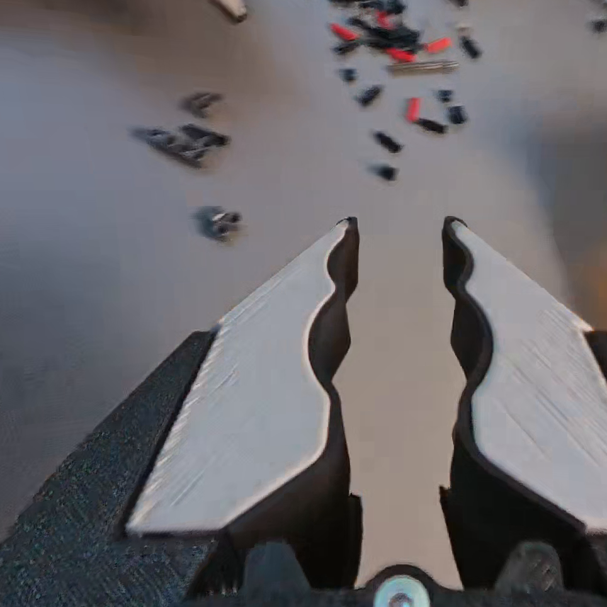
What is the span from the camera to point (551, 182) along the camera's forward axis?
0.266 meters

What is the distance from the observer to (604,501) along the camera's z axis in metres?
0.060

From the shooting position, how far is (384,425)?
0.231 metres

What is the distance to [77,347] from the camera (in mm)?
249

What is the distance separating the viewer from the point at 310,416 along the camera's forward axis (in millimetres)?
79

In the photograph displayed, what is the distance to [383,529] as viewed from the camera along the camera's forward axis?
0.218 meters

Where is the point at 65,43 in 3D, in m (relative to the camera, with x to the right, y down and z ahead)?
(-0.122, -0.142, 0.301)

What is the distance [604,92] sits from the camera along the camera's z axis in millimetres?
284

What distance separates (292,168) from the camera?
0.274 metres

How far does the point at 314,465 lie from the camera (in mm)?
72

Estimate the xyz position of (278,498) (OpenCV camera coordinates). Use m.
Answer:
(-0.002, 0.025, 0.069)
